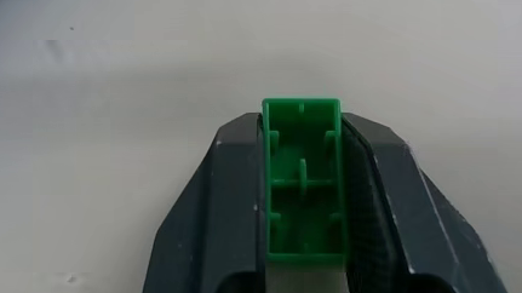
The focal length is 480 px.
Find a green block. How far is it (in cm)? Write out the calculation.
Position in the image: (302, 127)
Opposite edges: (301, 98), (308, 264)
Apparent size = sqrt((308 - 301)^2 + (264 - 98)^2) = 166 px
Physical size ≈ 3.3 cm
Distance = focal length * physical size / apparent size = 480 * 3.3 / 166 = 9.5 cm
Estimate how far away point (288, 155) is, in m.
0.095
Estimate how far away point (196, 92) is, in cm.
12.1
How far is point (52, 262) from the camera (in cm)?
10.4
